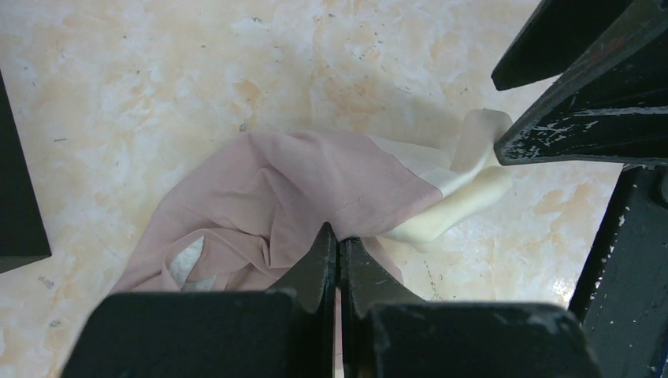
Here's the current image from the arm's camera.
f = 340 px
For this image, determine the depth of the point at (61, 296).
It's about 21cm away.
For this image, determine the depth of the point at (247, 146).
It's about 20cm away.
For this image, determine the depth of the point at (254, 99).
It's about 24cm away.
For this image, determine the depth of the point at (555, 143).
It's about 13cm away.
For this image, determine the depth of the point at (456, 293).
It's about 23cm away.
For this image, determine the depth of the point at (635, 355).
It's about 24cm away.
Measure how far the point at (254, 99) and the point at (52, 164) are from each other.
approx 14cm
